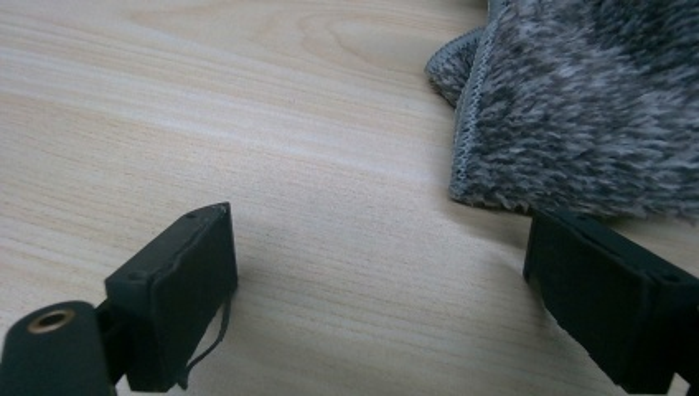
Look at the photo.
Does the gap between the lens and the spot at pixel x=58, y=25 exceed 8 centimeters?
yes
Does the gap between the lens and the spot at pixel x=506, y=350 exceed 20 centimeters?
no
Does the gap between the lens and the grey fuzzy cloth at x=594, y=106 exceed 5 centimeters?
yes
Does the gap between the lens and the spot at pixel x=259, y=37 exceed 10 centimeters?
yes
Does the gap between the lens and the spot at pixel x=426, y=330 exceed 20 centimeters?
no
